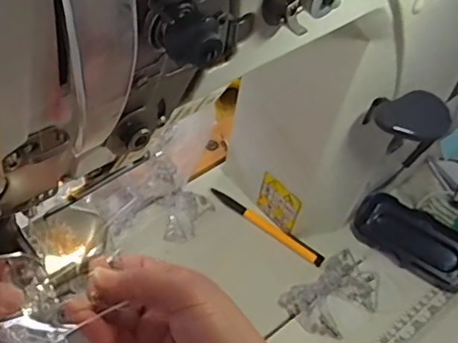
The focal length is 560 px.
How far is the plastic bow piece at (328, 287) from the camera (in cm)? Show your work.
Edge pixels: (291, 318), (364, 259)
True span ≈ 8.9 cm
Span in pixels = sqrt((364 - 291)^2 + (318 - 259)^2) = 94 px
Depth = focal length * true span / span in pixels = 560 * 8.9 / 94 = 53.0 cm
